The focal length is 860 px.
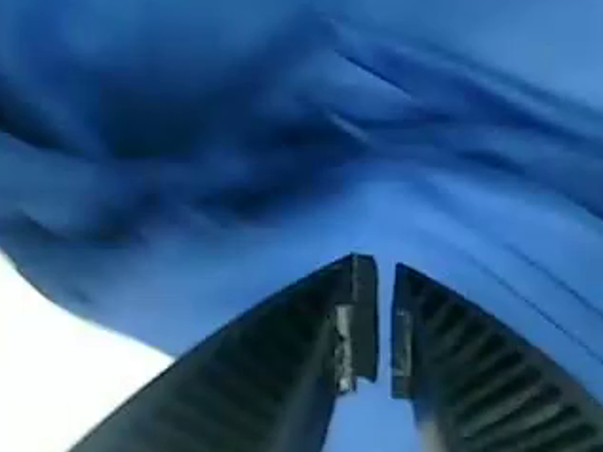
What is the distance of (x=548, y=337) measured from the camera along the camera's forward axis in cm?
16.8

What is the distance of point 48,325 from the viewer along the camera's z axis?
185 mm

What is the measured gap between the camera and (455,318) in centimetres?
11.6

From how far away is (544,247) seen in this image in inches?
6.33

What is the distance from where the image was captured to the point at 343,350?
0.122 meters

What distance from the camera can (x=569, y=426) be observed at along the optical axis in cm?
9.2

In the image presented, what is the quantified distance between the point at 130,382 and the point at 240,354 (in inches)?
3.34

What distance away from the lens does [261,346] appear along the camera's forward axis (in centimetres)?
11.2

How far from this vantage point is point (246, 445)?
9.4 centimetres

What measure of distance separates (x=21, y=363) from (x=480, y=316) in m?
0.112

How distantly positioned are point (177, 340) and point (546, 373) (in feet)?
0.307

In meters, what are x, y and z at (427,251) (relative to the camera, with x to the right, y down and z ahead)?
(0.024, 0.005, 0.163)

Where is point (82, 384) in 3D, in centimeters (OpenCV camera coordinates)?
(-4.5, 3.3, 19.1)

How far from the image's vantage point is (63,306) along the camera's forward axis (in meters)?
0.179

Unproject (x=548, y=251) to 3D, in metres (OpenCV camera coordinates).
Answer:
(0.047, 0.005, 0.161)

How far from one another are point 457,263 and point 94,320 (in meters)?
0.073
